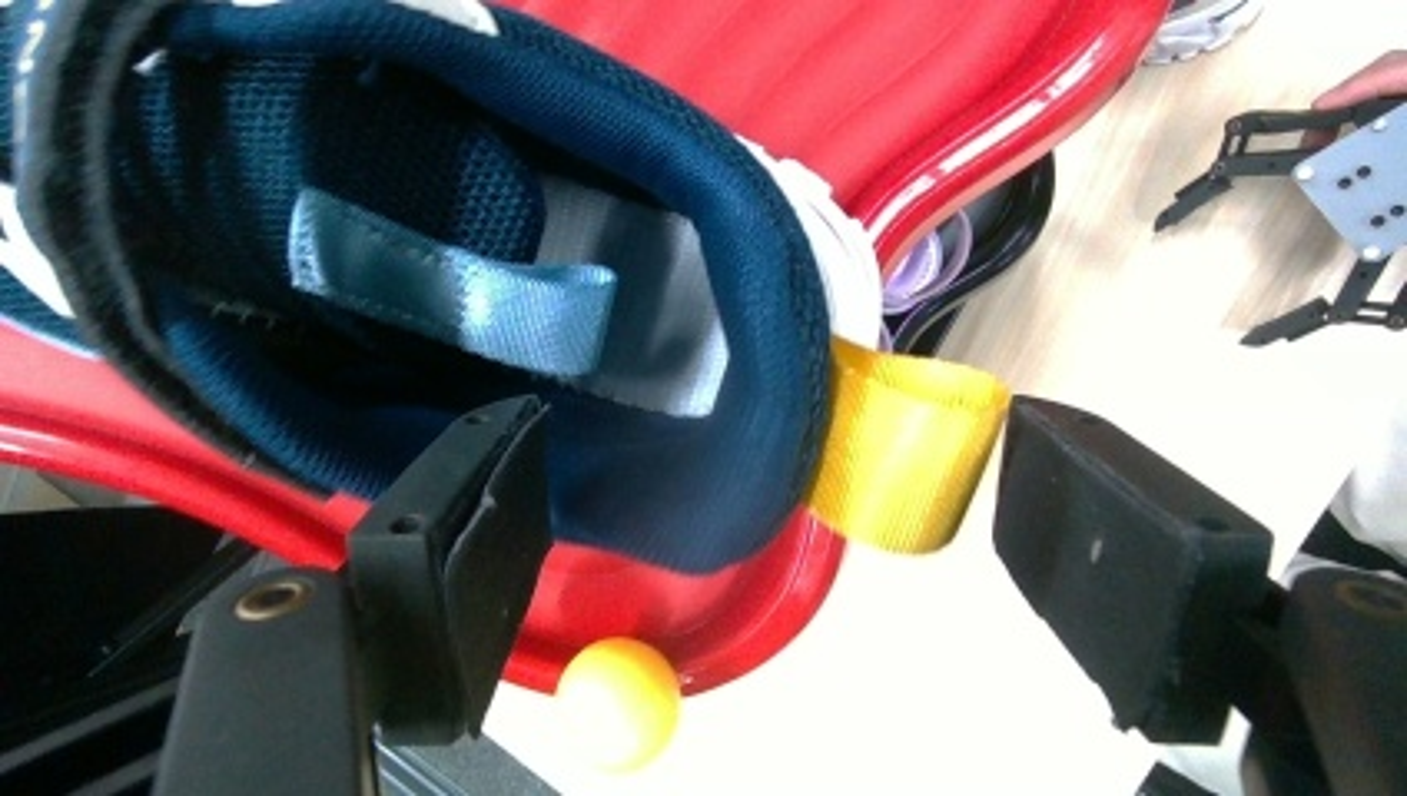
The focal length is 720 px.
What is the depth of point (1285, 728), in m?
0.062
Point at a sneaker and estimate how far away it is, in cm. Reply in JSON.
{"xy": [1199, 38], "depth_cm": 42.6}
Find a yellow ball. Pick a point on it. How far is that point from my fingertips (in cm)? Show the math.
Where the fingertips would meet: at (765, 446), depth ≈ 11.4 cm
Yellow ball: at (618, 688), depth ≈ 16.9 cm
Forward = object depth − fingertip depth = 16.9 − 11.4 = 5.5 cm
Right of the fingertips ≈ -3.0 cm
Down from the fingertips ≈ 6.1 cm
Distance = √(forward² + right² + down²) = √(5.5² + (-3.0)² + 6.1²) = 8.7 cm
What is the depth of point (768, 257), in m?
0.106
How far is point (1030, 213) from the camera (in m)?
0.369
